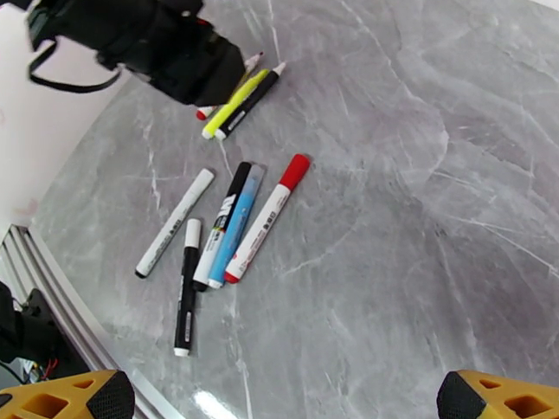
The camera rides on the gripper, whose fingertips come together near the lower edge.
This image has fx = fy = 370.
Determine how far the end effector tips are from the blue pen at (244, 205). Use centimeters. Number only.
29.1
Which of the black pen at (239, 113) or the red cap at (299, 165) is nearest the gripper's fingertips?
red cap
Measure the gap from the fingertips to the yellow highlighter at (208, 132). Use centimeters. Number only.
39.1
